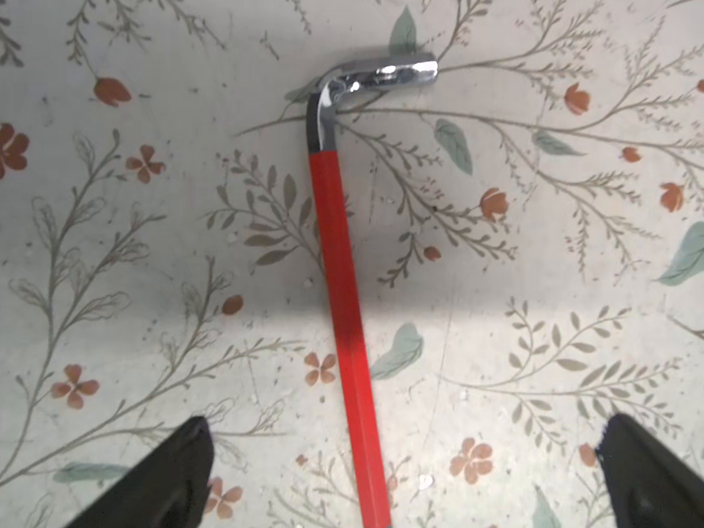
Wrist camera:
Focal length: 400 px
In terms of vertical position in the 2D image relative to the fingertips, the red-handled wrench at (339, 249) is further up.
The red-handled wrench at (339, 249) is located 2.5 in from the end effector's fingertips.
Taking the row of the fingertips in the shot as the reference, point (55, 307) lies above it.
